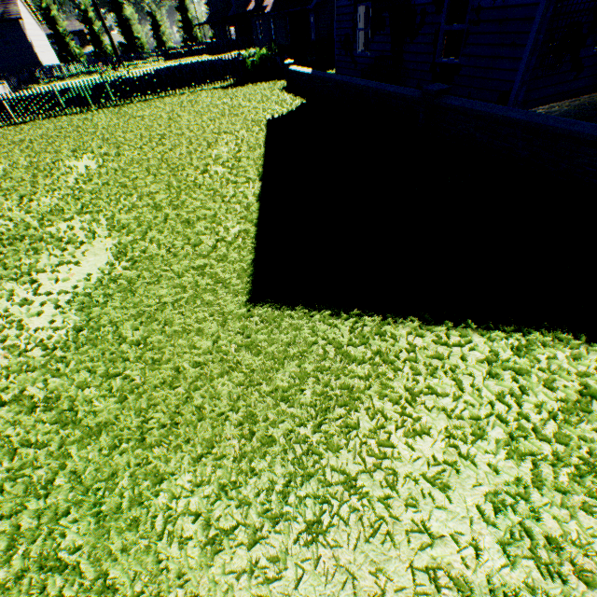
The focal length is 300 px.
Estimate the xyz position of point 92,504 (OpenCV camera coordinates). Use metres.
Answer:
(-1.52, 1.52, 2.21)

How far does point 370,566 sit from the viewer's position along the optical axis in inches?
73.5

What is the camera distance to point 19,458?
8.47ft

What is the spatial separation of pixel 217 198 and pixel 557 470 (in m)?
6.20

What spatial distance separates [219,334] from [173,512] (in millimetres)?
1645

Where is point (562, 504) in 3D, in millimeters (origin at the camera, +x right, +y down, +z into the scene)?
(1735, 1355, 1966)

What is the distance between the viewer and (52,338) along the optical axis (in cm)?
366

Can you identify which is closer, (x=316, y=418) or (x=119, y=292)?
(x=316, y=418)

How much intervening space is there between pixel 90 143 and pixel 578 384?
555 inches

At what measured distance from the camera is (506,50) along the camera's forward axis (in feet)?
24.3

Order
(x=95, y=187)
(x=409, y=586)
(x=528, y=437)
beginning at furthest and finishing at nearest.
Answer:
(x=95, y=187) > (x=528, y=437) > (x=409, y=586)

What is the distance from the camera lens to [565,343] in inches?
111

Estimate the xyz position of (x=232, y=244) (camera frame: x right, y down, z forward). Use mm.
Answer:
(-1023, -835, 4645)

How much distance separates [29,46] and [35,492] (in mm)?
60041

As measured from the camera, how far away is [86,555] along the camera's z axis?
2.06m

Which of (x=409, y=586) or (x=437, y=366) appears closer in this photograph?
(x=409, y=586)

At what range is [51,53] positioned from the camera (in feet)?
149

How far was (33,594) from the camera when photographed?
1934 mm

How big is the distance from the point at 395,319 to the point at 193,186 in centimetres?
545

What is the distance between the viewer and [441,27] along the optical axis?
8.78m

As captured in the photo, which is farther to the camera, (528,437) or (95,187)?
(95,187)

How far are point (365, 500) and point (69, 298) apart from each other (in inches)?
177

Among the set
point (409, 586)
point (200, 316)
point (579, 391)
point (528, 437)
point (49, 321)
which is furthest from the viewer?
point (49, 321)
